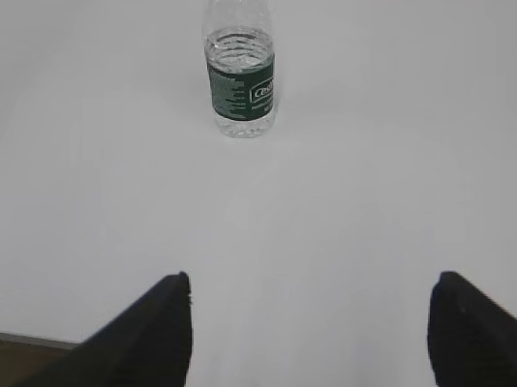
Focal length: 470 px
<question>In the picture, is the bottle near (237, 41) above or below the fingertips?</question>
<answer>The bottle near (237, 41) appears above the fingertips in the picture.</answer>
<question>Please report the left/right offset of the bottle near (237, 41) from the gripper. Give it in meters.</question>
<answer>Looks like 0.051 meters to the left.</answer>
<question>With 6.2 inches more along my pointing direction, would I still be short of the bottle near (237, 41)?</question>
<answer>yes</answer>
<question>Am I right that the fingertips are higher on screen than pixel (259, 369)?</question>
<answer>Yes.</answer>
